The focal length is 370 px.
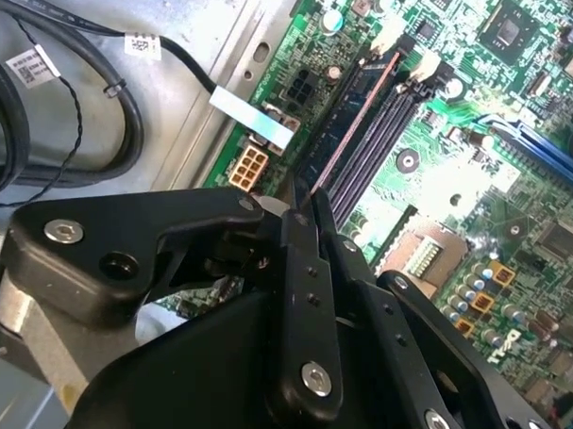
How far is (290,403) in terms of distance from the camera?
0.058 meters

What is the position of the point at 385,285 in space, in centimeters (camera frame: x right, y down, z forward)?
(2.9, 2.1, 11.1)

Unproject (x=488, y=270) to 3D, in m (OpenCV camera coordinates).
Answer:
(0.107, 0.029, 0.197)

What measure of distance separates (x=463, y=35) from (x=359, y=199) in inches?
3.43

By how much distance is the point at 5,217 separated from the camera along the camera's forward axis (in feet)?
0.569

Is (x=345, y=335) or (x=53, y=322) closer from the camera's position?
(x=53, y=322)

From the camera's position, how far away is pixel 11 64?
154 millimetres

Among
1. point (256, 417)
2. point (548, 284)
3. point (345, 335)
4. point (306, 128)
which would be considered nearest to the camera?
point (256, 417)

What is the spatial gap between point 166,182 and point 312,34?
0.095 metres

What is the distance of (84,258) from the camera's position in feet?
0.216

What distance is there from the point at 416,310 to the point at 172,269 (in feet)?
0.221

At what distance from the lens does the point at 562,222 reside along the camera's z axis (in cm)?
20.3

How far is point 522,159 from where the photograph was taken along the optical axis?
188mm

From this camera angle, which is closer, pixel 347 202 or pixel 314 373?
pixel 314 373

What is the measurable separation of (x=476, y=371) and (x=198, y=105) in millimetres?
149

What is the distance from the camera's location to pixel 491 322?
217 millimetres

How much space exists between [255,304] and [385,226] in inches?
4.68

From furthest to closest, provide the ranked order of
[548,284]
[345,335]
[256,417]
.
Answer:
[548,284]
[345,335]
[256,417]

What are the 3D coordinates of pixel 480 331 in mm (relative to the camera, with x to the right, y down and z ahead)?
(114, 68, 218)

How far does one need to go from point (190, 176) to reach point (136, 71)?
52 mm

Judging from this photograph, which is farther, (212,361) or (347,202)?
(347,202)

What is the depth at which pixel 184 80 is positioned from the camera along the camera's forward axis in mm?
169

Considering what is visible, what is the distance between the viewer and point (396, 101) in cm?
16.4
